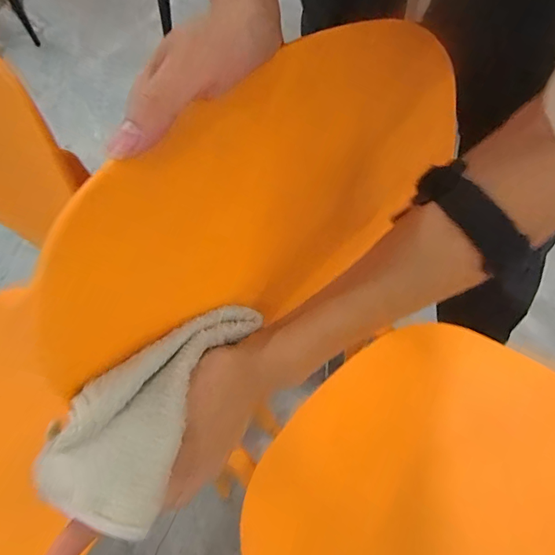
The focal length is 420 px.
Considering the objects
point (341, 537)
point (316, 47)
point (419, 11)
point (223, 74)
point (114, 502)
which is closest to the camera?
point (223, 74)

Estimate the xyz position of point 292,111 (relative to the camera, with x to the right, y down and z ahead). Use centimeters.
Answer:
(1.0, -10.4, 26.2)

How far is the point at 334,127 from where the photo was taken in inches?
11.26

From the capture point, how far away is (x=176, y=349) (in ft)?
0.832

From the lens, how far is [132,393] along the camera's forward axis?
0.751 ft

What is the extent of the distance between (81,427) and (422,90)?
0.303 metres

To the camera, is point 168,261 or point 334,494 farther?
point 334,494

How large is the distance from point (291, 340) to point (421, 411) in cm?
35.1

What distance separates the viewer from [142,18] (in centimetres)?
207.7

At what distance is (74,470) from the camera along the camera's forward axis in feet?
0.722

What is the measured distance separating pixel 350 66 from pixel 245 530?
44.0cm

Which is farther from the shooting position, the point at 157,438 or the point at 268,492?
the point at 268,492

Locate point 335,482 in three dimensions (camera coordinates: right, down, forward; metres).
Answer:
(0.066, 0.228, 0.486)

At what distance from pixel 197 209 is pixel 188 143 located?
4.1 centimetres

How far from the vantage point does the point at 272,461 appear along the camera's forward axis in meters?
0.486

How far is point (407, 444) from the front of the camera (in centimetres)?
50.9

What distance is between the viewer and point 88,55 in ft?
6.116

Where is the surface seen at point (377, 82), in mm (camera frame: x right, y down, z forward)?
(68, -134, 281)

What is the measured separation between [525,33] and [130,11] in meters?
2.234

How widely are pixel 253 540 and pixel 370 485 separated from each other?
5.45 inches

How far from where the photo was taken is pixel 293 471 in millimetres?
487

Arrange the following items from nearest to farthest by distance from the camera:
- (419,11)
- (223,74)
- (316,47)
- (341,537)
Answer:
(223,74) < (316,47) < (419,11) < (341,537)

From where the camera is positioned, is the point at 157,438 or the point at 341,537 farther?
the point at 341,537
